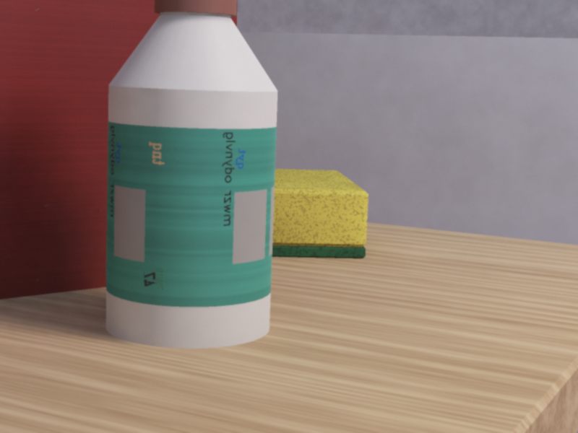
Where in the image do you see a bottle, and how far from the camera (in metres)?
(191,184), 0.350 metres

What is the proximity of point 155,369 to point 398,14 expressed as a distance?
2.730 meters

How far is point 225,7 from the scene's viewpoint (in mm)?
363

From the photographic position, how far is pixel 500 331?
399 millimetres

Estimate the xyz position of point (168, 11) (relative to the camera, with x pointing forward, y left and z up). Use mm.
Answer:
(360, 43, 73)

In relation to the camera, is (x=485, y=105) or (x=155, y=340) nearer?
(x=155, y=340)

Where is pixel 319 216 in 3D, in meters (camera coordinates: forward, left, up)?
(0.538, -0.016, 0.000)

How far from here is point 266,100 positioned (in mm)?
362

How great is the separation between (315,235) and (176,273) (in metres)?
0.193

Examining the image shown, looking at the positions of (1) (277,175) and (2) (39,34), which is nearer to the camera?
(2) (39,34)

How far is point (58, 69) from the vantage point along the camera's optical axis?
1.391 feet

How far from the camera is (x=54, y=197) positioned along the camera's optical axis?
1.413ft

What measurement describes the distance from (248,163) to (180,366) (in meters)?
0.075

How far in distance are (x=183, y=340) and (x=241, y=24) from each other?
9.310ft

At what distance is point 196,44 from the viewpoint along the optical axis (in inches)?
13.94

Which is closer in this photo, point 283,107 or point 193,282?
point 193,282

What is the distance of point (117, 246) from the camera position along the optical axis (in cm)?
36.5

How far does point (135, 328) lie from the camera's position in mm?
362
